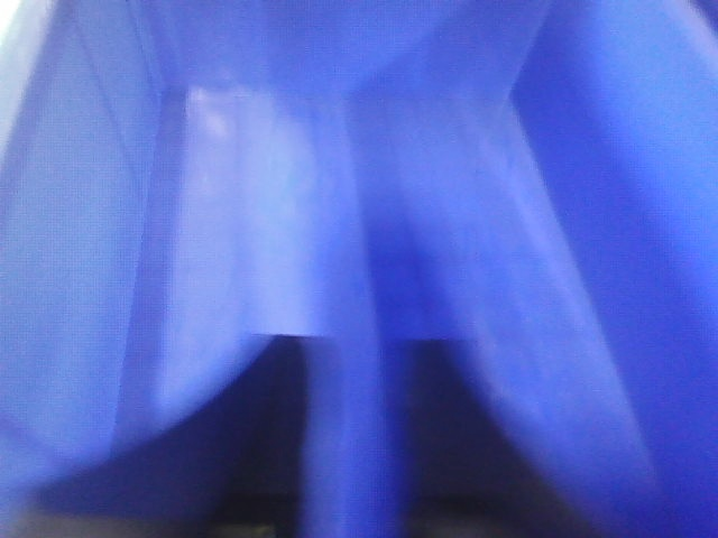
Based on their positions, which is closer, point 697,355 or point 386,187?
point 697,355

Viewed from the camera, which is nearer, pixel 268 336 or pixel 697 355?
pixel 697 355

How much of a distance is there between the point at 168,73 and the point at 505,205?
0.913ft

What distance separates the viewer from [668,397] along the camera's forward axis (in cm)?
31.1

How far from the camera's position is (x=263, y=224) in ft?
1.292

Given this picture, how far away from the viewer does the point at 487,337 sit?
0.361 meters

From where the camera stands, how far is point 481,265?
0.394 m

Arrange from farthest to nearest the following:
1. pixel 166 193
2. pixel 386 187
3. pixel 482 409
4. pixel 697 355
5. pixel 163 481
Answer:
pixel 386 187 > pixel 166 193 > pixel 697 355 > pixel 482 409 > pixel 163 481

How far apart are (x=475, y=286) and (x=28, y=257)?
0.271m

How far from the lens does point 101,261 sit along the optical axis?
299 millimetres

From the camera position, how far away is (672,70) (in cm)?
31.1

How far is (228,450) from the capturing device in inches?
2.88

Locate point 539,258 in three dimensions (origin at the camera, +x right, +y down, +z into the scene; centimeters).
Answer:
(14.0, 1.1, 40.2)

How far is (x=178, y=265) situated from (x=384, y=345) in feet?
0.473

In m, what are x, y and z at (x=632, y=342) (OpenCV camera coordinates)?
(0.175, 0.060, 0.340)

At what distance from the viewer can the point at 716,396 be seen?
280 millimetres

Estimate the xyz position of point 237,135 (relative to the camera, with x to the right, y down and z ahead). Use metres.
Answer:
(-0.085, -0.086, 0.439)

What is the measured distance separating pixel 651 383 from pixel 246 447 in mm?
318

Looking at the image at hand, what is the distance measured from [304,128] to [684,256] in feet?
0.925

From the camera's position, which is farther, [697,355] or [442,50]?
[442,50]

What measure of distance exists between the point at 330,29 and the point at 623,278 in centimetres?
27.1

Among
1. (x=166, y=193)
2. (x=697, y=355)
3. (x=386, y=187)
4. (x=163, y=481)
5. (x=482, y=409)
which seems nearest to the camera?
(x=163, y=481)

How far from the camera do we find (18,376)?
20.7 cm
